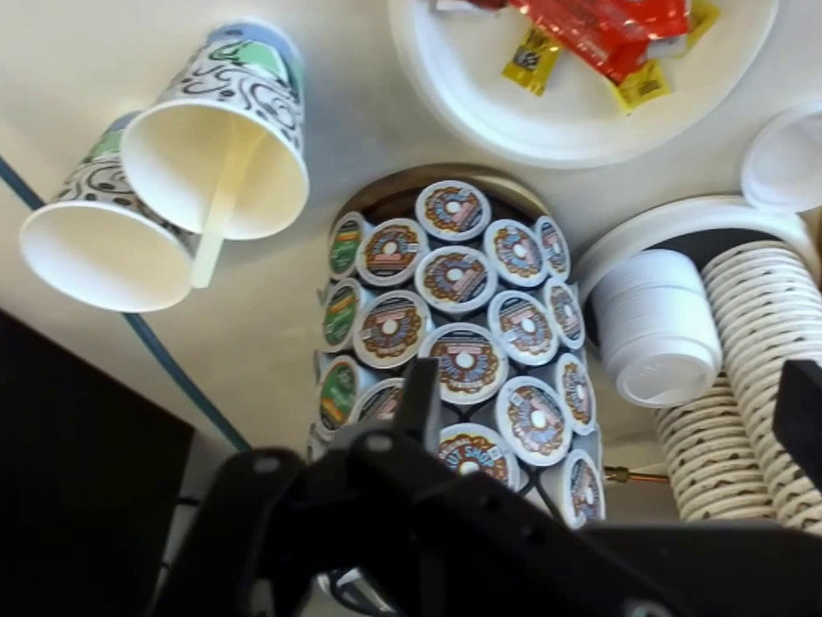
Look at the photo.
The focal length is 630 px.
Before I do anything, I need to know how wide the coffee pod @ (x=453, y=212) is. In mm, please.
51 millimeters
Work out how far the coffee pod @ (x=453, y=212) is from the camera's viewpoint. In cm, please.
42.5 centimeters
